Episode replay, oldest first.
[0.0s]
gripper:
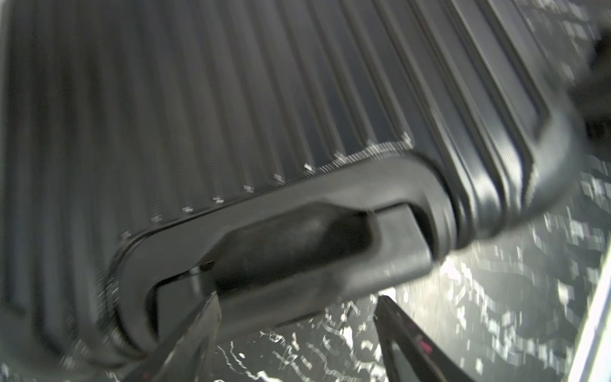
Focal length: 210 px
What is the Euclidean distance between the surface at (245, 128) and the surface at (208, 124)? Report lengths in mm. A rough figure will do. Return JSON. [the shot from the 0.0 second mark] {"answer_mm": 24}
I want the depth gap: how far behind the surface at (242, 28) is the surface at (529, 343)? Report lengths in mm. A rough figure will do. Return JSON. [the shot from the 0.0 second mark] {"answer_mm": 128}
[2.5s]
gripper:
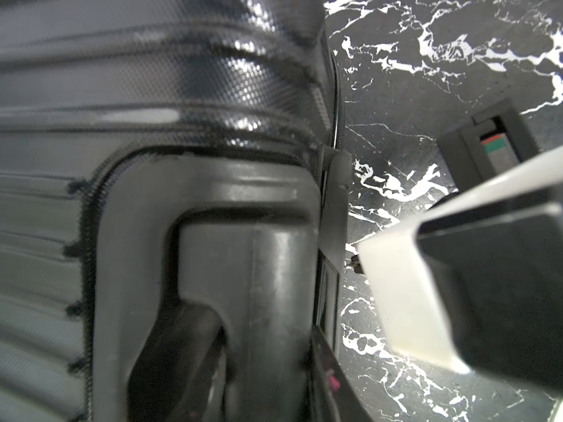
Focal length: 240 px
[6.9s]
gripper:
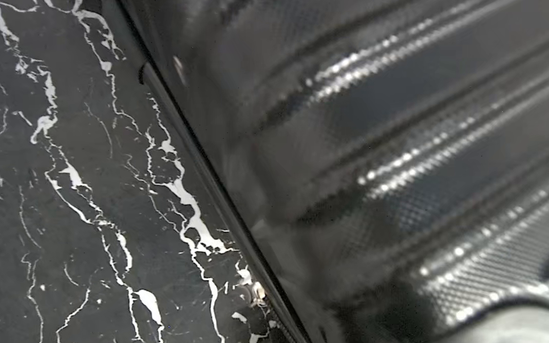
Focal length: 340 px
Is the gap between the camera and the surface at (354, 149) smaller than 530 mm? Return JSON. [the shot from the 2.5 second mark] {"answer": true}
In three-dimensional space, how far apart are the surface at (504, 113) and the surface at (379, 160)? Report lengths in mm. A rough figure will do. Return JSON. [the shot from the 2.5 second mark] {"answer_mm": 164}
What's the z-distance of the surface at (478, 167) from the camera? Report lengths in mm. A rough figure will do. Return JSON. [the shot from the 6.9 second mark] {"answer_mm": 66}
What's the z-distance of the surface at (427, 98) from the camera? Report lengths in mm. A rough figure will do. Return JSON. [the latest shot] {"answer_mm": 69}
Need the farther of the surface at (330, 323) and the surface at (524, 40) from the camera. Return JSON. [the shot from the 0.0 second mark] {"answer": "surface at (330, 323)"}
